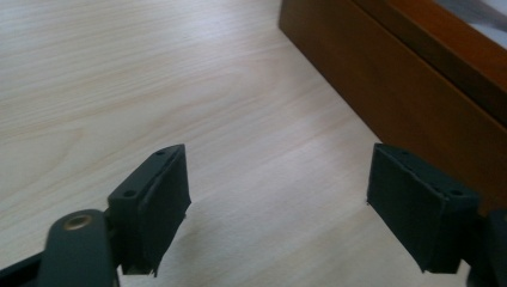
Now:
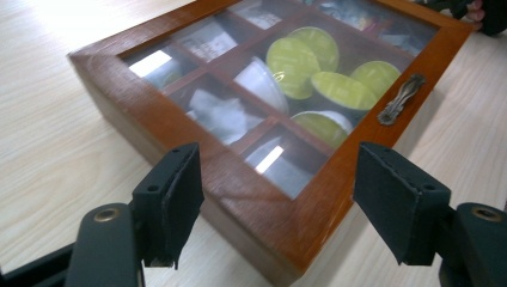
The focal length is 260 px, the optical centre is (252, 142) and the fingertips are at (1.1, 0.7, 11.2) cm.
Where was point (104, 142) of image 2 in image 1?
[281, 52]
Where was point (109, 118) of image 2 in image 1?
[287, 30]
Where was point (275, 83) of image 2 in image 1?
out of view
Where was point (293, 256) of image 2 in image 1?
out of view
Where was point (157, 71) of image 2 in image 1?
out of view
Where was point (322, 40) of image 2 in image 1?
out of view
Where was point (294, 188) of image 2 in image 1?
out of view
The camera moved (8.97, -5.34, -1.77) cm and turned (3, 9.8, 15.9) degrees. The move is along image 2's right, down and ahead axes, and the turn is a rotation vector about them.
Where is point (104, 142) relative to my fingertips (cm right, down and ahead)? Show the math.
Match in image 1: (281, 52)
Lens distortion: small
Corrected for the turn = (281, 52) rotated by (-3, -9.8, -15.9) degrees = (213, 68)
Disparity in x = 213 - 104 = 109 px
Pixels from centre = 213 - 252 = -39 px
Depth = (focal length * move right - pixels from centre * move ahead) / disparity = (260 * 8.97 - (-39) * (-1.77)) / 109 = (2332.2 - 69.03) / 109 = 2263.17 / 109 = 20.8 cm
Right of the camera = (x - centre x) * depth / focal length = (104 - 252) * 20.8 / 260 = -11.8 cm
Down from the camera = (y - centre y) * depth / focal length = (142 - 142) * 20.8 / 260 = 0.0 cm
Offset = (right, down, depth) - fingertips = (-11.8, 0.0, 20.8) - (1.1, 0.7, 11.2) = (-12.9, -0.7, 9.6) cm
Would closing now pinch that exact spot? no
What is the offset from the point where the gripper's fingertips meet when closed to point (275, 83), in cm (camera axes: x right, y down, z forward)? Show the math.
Match in image 1: out of view, so can't triangulate
Depth by eye: about 18.7 cm
Right of the camera = (x - centre x) * depth / focal length = (275 - 252) * 18.7 / 260 = 1.7 cm
Down from the camera = (y - centre y) * depth / focal length = (83 - 142) * 18.7 / 260 = -4.2 cm
Offset = (right, down, depth) - fingertips = (1.7, -4.2, 18.7) - (1.1, 0.7, 11.2) = (0.6, -4.9, 7.5) cm
Would closing now pinch that exact spot? no
